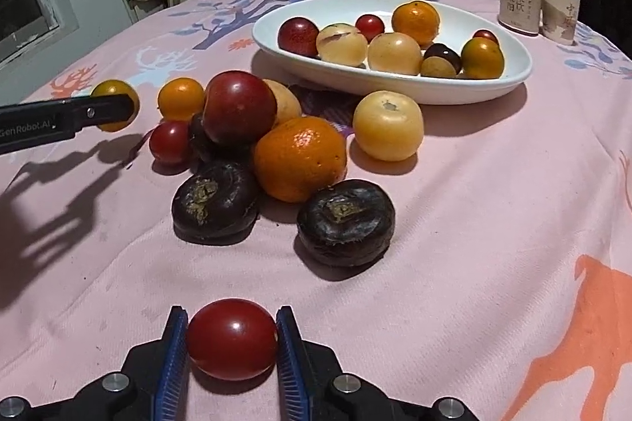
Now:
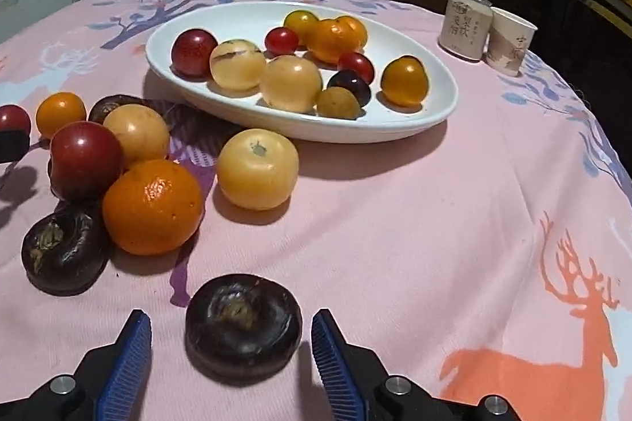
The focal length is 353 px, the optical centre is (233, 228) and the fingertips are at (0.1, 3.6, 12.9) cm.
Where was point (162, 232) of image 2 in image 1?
[309, 178]
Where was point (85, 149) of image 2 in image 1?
[246, 92]
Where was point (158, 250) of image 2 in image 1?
[308, 196]
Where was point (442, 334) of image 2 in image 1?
[568, 244]
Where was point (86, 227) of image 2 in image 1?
[240, 176]
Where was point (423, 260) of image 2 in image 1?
[536, 193]
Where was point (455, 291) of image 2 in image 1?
[566, 214]
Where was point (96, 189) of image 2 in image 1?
[251, 134]
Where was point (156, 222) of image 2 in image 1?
[304, 168]
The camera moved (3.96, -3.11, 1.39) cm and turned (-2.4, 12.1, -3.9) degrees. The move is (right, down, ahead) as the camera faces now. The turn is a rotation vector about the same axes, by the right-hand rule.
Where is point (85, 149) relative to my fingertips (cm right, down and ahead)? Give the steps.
In image 1: (246, 92)
Lens distortion: too large to triangulate
Depth by eye ≈ 14.5 cm
Right of the camera ≈ -6.6 cm
Down from the camera ≈ -3.5 cm
Offset = (right, down, depth) - fingertips = (-6.6, -3.5, 14.5) - (0.1, 3.6, 12.9) = (-6.7, -7.1, 1.6) cm
Between the fingers? no
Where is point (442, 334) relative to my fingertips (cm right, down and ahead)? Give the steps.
In image 1: (568, 244)
Lens distortion: large, but it has little effect on this depth
With the camera's turn undone = (568, 244) rotated by (2.4, -12.1, 3.9) degrees = (447, 245)
Parallax in y = 245 - 334 = -89 px
Pixels from centre = 245 - 228 = 17 px
Depth = (focal length * move down - pixels from centre * move ahead) / parallax = (353 * (-3.11) - 17 * 1.39) / (-89) = (-1097.83 - 23.63) / (-89) = -1121.46 / (-89) = 12.6 cm
Right of the camera ≈ 8.9 cm
Down from the camera ≈ 4.5 cm
Offset = (right, down, depth) - fingertips = (8.9, 4.5, 12.6) - (0.1, 3.6, 12.9) = (8.8, 0.9, -0.3) cm
Between the fingers? no
